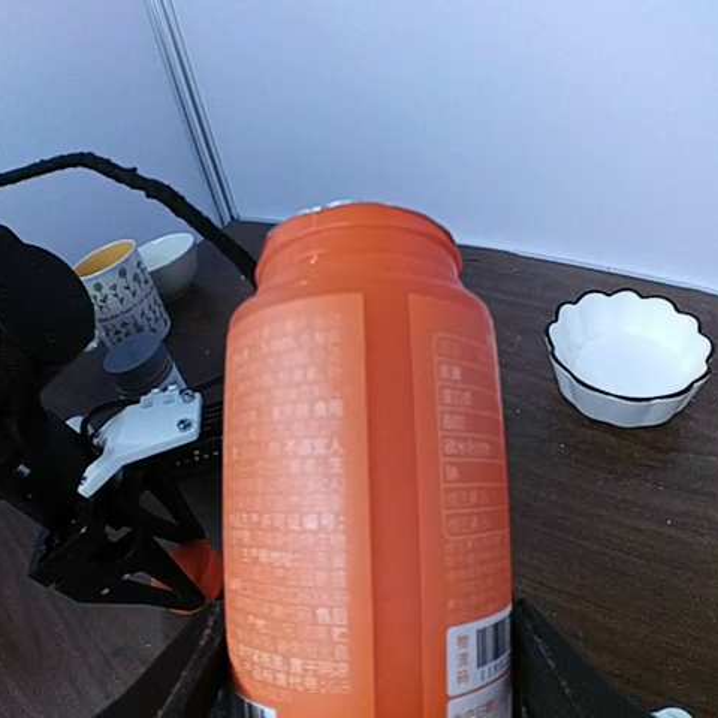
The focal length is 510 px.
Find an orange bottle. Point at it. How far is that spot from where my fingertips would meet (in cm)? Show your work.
Where the fingertips would meet: at (370, 626), depth ~ 9.2 cm
Orange bottle: at (370, 590), depth ~ 6.4 cm
Ahead = object depth - fingertip depth = 6.4 - 9.2 = -2.8 cm
Right of the fingertips ~ -0.1 cm
Down from the fingertips ~ -2.3 cm
Straight-line distance = sqrt(ahead**2 + right**2 + down**2) = sqrt((-2.8)**2 + (-0.1)**2 + (-2.3)**2) = 3.6 cm
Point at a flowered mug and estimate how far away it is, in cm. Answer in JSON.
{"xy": [112, 272], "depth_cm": 50.1}
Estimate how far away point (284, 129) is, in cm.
71.2
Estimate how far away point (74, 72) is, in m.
0.602
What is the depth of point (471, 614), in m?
0.066
